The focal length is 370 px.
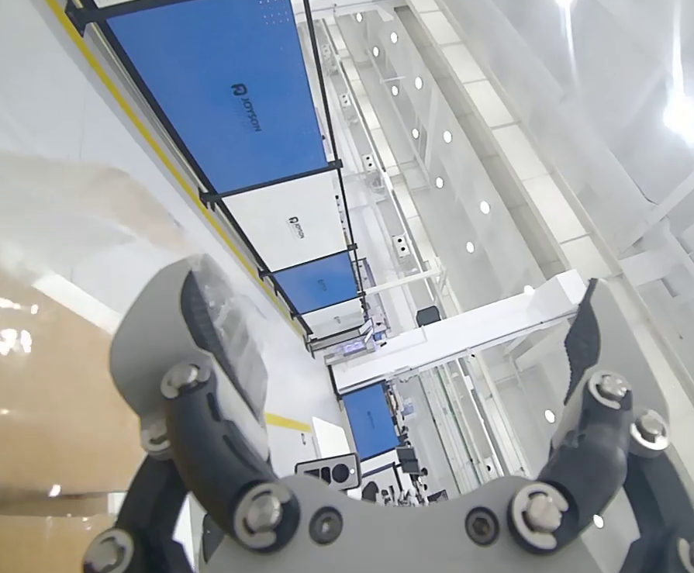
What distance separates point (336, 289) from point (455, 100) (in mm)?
6384

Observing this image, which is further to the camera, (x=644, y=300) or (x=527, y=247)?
(x=527, y=247)

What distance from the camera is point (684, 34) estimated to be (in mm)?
4490

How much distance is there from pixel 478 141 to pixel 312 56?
7.158 metres

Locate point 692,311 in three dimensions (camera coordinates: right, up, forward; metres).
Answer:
(5.843, -0.471, 5.389)

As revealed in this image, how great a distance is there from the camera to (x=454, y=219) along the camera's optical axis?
9.267 meters

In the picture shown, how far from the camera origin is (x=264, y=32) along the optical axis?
2.045 m

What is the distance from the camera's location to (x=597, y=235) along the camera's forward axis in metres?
6.173

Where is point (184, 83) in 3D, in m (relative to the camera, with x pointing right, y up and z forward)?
(-0.966, 1.198, 2.238)

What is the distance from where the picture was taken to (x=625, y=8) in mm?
5005

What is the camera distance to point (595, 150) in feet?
19.842

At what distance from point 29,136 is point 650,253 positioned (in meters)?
7.896

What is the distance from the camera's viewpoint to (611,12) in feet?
17.017

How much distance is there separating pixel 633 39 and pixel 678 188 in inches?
101.39

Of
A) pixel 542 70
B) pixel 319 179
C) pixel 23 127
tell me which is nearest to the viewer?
pixel 23 127

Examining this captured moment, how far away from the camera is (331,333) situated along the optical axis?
651.9 centimetres

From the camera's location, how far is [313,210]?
11.556ft

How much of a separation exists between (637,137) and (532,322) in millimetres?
3716

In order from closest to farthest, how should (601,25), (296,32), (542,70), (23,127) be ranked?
(23,127) < (296,32) < (601,25) < (542,70)

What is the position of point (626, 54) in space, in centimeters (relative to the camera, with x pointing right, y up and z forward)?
(459.7, 387.0, 515.8)

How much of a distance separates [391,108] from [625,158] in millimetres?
6350

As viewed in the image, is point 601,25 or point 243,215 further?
point 601,25

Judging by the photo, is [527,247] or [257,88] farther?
[527,247]
